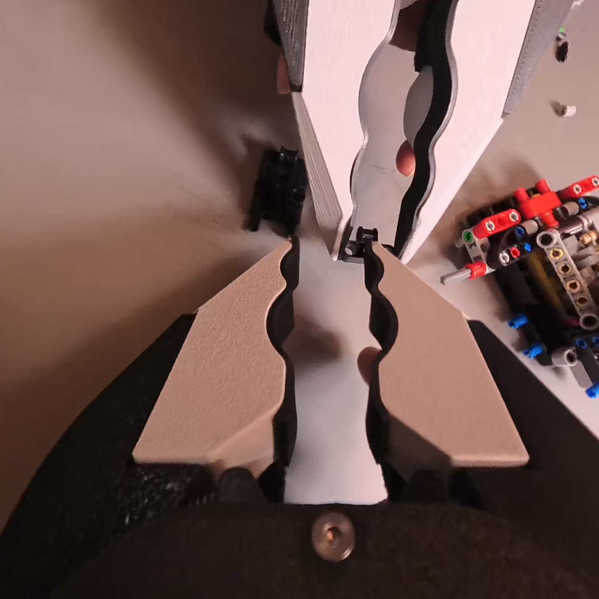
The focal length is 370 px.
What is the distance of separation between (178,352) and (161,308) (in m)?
0.072

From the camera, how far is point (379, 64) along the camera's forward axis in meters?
0.203

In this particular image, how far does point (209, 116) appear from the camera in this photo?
17.6 centimetres

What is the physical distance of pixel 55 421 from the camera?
0.139 m

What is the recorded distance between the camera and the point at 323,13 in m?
0.100

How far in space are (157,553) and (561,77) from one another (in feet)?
1.085

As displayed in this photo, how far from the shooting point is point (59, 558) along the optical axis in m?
0.057

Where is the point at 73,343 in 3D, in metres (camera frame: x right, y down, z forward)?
(-0.081, 0.015, 0.145)

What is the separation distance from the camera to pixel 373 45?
104 millimetres

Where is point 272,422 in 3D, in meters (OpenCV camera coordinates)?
(-0.004, 0.023, 0.072)

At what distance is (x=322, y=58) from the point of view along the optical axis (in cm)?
10.5

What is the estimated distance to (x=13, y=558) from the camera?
2.25 inches

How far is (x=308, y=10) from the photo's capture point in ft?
0.326

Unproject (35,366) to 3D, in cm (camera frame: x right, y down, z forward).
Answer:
(-9.1, 2.2, 14.2)

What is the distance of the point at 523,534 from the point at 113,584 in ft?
0.173
